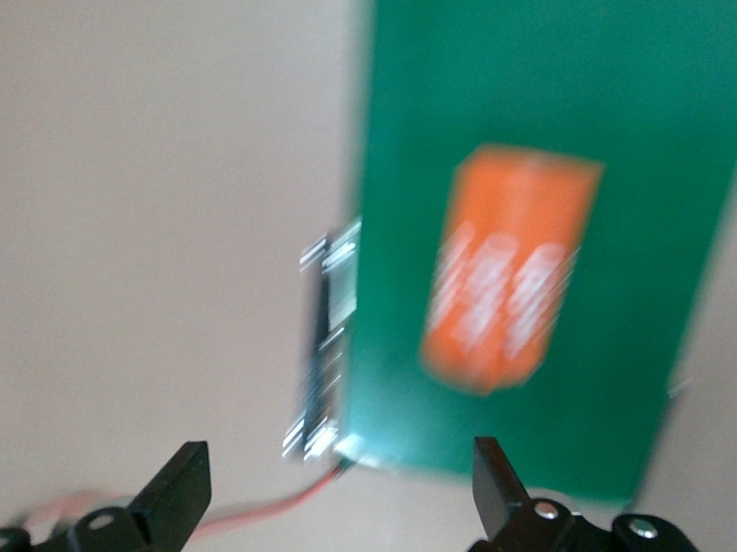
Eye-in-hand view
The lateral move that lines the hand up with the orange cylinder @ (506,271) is 67 millimetres right.
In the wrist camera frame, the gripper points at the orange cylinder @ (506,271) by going up.
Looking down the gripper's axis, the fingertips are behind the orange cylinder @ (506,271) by 32 millimetres.
